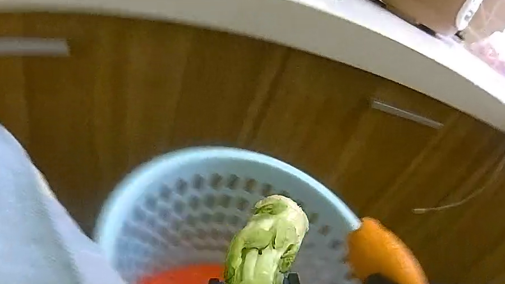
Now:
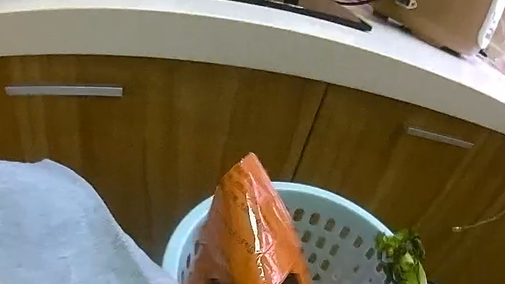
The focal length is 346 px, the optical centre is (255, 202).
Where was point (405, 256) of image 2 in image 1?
moved
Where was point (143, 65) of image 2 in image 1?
[93, 20]
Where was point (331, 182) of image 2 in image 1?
[288, 153]
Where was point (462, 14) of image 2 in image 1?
out of view
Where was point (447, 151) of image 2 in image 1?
[414, 130]
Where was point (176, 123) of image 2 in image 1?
[125, 83]
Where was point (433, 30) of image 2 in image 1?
[410, 6]
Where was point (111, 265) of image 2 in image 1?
[35, 236]
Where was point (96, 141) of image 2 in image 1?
[41, 101]
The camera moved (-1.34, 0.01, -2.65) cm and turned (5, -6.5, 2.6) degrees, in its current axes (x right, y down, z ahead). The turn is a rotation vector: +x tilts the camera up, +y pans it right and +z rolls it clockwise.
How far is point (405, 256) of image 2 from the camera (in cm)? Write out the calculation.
Same point in image 1: it moved, so can't triangulate
Depth ~ 20.5 cm
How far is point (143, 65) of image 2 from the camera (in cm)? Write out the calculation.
Same point in image 1: (93, 20)
Lens distortion: too large to triangulate
Depth ~ 32.6 cm
